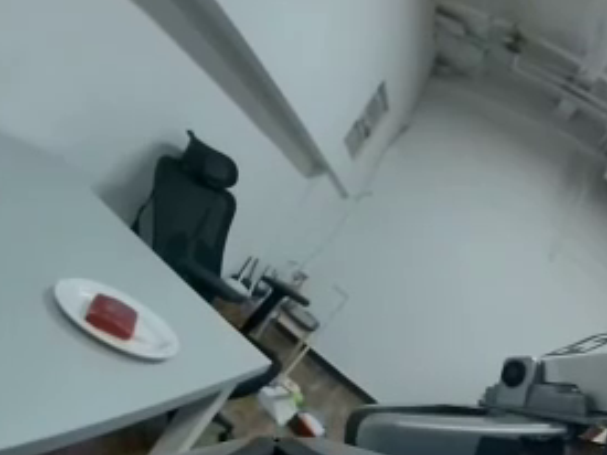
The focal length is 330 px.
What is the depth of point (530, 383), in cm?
16.2
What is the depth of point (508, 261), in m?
2.419
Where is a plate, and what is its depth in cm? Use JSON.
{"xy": [82, 299], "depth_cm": 39.8}
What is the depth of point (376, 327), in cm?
281.1
